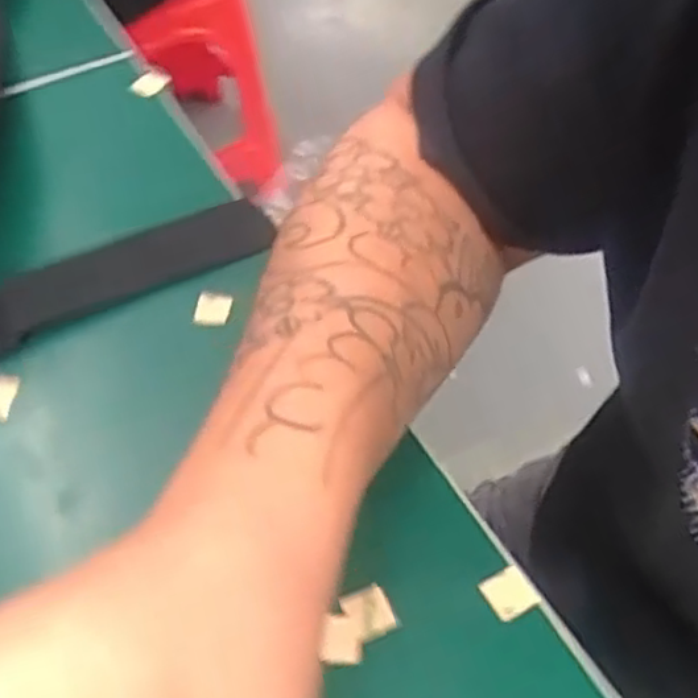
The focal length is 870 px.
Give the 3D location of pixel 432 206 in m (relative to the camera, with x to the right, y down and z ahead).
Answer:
(0.032, -0.055, 0.332)

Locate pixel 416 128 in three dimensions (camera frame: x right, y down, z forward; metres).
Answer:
(0.027, -0.089, 0.346)

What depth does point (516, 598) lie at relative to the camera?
1.063 ft

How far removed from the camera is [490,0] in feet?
1.087

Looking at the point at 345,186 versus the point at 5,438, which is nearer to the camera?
the point at 345,186

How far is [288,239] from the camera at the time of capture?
32.1 centimetres

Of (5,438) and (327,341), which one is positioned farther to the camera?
(5,438)

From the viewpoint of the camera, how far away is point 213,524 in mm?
207

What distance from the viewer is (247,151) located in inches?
54.73

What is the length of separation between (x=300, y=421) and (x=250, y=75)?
1.232 meters

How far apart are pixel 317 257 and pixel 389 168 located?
0.181 ft

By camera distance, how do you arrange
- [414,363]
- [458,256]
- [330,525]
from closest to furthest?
[330,525] → [414,363] → [458,256]

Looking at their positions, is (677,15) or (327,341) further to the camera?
(327,341)

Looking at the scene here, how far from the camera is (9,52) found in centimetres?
48.1

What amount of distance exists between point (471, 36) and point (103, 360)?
20.7 centimetres

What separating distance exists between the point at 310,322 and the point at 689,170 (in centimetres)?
12.1

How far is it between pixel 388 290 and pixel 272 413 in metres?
0.076

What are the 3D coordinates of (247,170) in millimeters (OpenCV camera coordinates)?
(-168, -295, 1417)

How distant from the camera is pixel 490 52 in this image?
322 millimetres

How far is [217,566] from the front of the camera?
7.80 inches

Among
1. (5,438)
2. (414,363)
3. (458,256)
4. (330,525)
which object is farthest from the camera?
(5,438)

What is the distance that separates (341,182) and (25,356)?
158mm

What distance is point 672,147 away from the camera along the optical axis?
0.253m
